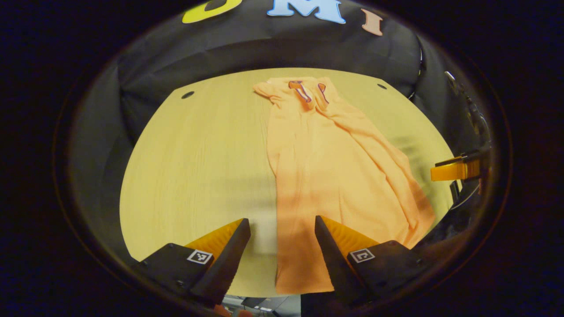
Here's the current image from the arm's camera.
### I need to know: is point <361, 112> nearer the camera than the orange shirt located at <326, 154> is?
No

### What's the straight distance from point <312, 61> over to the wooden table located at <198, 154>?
629 millimeters

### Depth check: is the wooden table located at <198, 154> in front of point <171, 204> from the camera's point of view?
No

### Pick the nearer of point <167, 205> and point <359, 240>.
Point <359, 240>

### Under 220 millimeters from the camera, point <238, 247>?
Yes

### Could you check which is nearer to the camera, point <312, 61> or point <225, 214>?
Point <225, 214>

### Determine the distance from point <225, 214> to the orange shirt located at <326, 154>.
191 millimeters

